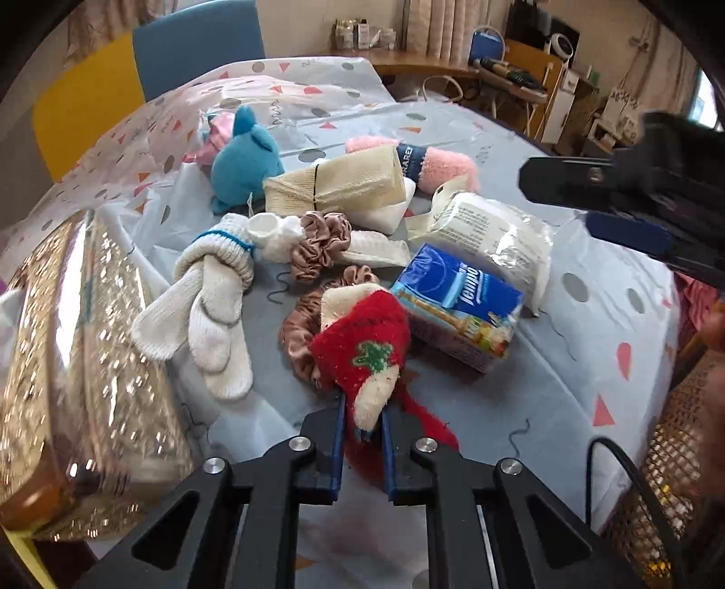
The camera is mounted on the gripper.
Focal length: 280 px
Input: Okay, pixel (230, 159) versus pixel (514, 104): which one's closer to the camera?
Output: pixel (230, 159)
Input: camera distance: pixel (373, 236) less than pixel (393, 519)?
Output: no
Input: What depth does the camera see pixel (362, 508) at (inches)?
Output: 4.1 in
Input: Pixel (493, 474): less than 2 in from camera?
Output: no
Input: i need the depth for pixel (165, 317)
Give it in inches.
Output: 4.7 in
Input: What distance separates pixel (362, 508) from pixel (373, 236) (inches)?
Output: 6.3 in
